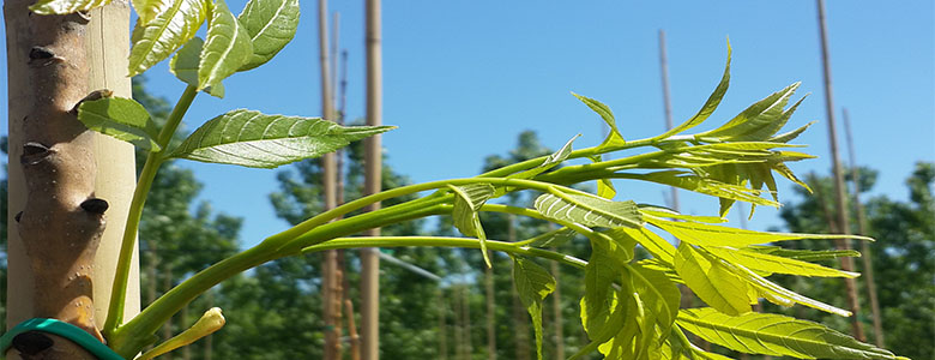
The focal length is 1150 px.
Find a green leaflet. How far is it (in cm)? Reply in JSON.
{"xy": [267, 138], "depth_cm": 40.8}
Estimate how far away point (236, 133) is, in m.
0.406
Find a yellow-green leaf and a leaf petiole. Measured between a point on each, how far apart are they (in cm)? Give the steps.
Yellow-green leaf: at (731, 233), depth ≈ 39.1 cm
Leaf petiole: at (137, 213), depth ≈ 41.3 cm
Difference across the image ≈ 20.8 cm
Depth difference = 41.3 - 39.1 = 2.2 cm
Straight-line distance = sqrt(difference across the image^2 + depth difference^2) = sqrt(20.8^2 + 2.2^2) = 20.9 cm
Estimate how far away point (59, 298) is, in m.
0.418
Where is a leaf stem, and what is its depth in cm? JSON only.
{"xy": [444, 244], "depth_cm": 42.8}
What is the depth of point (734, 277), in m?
0.394
